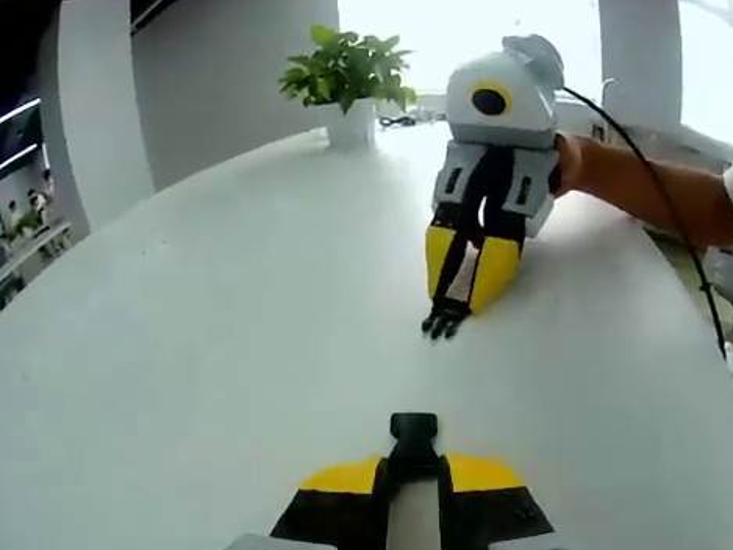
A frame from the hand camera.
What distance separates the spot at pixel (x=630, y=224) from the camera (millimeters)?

287

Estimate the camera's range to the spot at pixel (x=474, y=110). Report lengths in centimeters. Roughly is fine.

20

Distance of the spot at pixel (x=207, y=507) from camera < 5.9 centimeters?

no

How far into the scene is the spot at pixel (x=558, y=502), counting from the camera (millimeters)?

90

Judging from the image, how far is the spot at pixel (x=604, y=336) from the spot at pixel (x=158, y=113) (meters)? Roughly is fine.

3.33

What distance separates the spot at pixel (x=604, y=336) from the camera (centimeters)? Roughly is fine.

16

